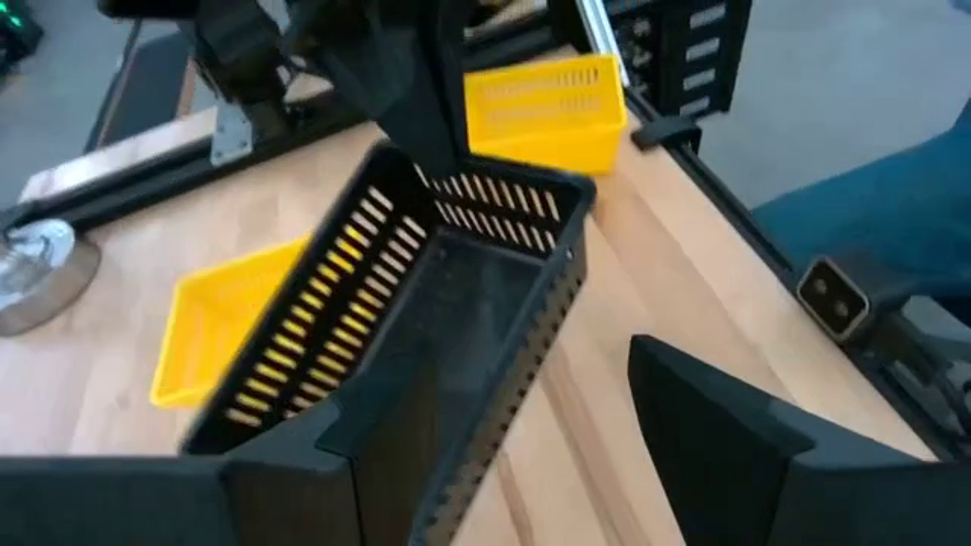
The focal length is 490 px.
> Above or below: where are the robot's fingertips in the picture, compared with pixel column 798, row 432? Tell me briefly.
The robot's fingertips appear above pixel column 798, row 432 in the picture.
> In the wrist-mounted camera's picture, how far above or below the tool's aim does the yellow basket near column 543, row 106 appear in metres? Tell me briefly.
Just 0.049 m up.
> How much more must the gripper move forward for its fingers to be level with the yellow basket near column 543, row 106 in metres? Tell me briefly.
The yellow basket near column 543, row 106 is 0.431 m ahead.
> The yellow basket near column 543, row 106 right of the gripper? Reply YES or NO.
YES.
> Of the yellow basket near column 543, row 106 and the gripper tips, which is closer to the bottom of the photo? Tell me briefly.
The gripper tips are nearer the bottom of the photo than the yellow basket near column 543, row 106.
